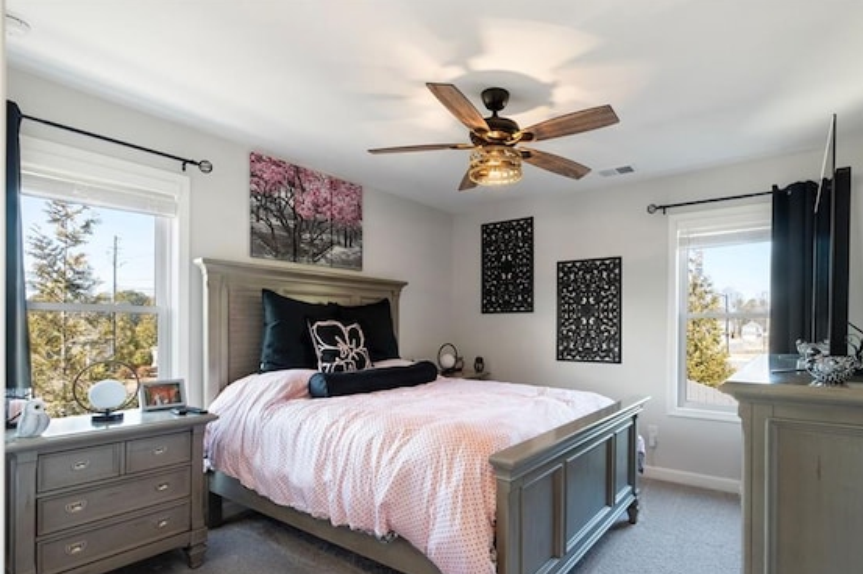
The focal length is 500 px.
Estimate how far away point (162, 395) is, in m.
2.622
